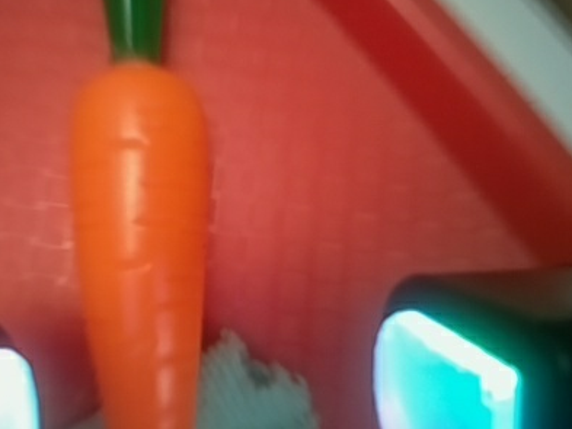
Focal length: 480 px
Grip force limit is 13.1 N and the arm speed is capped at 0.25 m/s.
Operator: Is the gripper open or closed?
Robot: It looks open.
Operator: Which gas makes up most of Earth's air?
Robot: Nitrogen
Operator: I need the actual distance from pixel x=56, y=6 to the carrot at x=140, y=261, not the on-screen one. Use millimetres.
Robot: 77
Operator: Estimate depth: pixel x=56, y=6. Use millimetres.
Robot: 119
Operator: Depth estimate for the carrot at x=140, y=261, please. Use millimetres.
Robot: 97
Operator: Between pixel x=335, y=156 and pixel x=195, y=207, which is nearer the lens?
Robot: pixel x=195, y=207
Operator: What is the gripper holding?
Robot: It does not appear to be holding anything.
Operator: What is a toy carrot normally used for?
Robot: It is normally used for pretend play, such as play cooking.
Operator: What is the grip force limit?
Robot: 13.1 N
